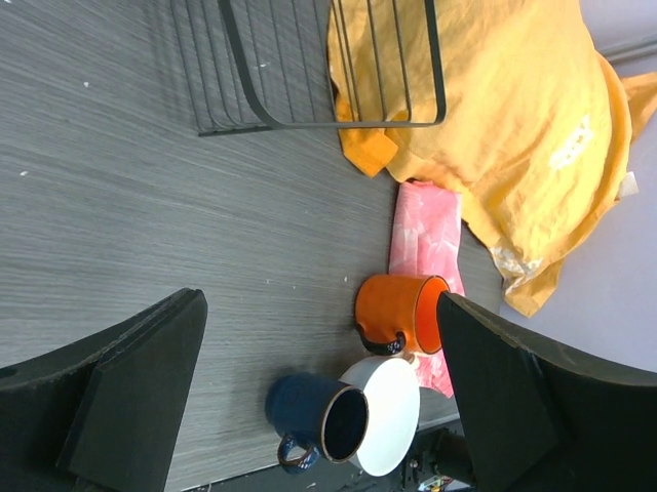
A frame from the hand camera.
(1) how far away is the blue cup from the gripper's fingertips in x, y and z? use centimeters and camera axes x right, y down, z forward, measuring from the fingertips.
Solution: [-0.6, 11.8, 18.0]
